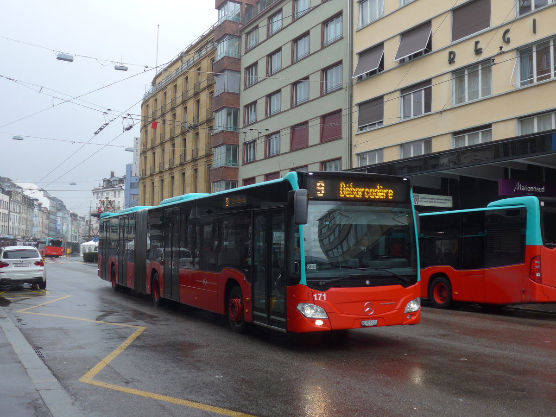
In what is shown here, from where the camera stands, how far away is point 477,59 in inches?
875

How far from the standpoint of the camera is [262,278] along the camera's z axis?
30.7 ft

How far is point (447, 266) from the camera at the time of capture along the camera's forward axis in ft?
52.5

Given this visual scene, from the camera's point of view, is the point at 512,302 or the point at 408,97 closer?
the point at 512,302

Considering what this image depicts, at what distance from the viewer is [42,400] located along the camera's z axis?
5.77 m

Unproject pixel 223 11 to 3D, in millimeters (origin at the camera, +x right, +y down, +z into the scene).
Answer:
(-4212, -15254, 43562)

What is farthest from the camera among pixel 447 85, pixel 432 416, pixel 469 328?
pixel 447 85

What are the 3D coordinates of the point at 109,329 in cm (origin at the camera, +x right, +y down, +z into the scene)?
(-326, 234, 1091)

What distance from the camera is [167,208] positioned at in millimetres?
14609

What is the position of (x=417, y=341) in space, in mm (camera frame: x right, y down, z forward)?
(2373, 2262, 9594)

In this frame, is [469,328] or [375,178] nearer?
[375,178]

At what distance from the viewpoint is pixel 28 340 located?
9.63m

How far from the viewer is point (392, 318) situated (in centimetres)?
873

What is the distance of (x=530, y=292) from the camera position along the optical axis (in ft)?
43.5

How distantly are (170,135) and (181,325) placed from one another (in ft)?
142

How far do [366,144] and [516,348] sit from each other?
1968cm

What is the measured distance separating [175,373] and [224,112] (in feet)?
113

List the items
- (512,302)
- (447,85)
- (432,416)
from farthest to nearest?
(447,85), (512,302), (432,416)

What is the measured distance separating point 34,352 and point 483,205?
63.8 feet

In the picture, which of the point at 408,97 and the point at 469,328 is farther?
the point at 408,97

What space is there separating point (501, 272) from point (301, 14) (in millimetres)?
24191

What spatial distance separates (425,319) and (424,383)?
21.9 feet

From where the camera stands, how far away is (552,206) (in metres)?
13.6
